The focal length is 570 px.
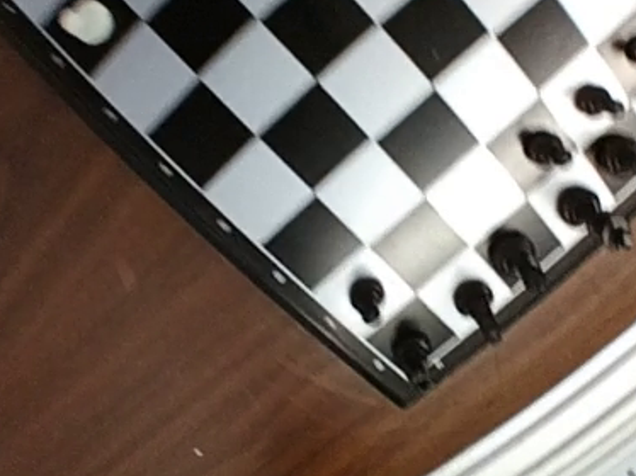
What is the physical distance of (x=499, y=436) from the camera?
0.979ft

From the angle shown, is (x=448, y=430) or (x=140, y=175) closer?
(x=140, y=175)

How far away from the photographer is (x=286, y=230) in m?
0.23

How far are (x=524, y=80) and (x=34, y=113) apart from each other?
21.0 centimetres

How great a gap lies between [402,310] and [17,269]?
0.19m

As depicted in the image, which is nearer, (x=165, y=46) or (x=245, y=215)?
(x=165, y=46)

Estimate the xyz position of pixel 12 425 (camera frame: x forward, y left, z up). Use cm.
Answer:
(29.5, 18.1, -11.1)

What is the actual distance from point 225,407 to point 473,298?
13.9 cm

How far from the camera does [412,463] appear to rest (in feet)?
1.00

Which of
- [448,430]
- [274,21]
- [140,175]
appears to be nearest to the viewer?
[274,21]

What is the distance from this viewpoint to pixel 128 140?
0.723 feet

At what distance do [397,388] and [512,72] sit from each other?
6.04 inches

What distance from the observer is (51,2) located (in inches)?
7.79

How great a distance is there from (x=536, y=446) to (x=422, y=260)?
0.15m

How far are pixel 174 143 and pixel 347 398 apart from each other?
0.504ft

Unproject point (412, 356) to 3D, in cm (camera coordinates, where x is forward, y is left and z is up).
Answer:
(25.7, -4.3, -5.4)

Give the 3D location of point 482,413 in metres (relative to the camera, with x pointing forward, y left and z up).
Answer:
(0.293, -0.088, -0.096)

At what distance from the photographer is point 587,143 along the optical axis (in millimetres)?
221

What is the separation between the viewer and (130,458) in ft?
0.99

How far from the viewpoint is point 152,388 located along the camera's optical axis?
283 mm

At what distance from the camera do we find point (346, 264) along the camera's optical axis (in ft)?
0.79

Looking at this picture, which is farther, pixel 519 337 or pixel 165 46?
pixel 519 337

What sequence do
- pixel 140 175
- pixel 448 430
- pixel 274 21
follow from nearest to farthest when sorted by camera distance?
pixel 274 21 → pixel 140 175 → pixel 448 430
